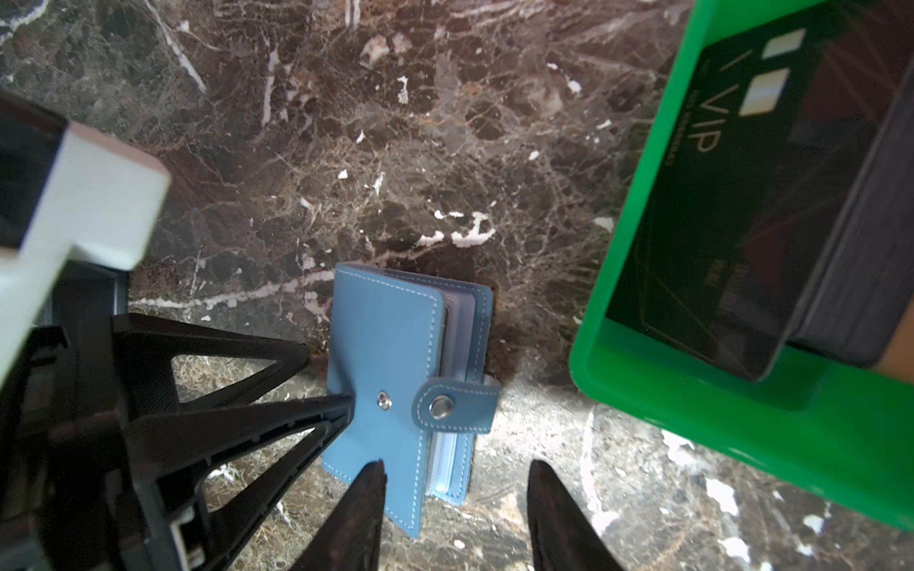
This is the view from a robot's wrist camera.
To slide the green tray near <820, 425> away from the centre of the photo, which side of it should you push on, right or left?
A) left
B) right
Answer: A) left
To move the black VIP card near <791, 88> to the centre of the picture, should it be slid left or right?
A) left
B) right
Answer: A) left
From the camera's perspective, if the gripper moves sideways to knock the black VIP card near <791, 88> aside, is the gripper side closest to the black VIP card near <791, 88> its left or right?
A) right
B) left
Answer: A) right
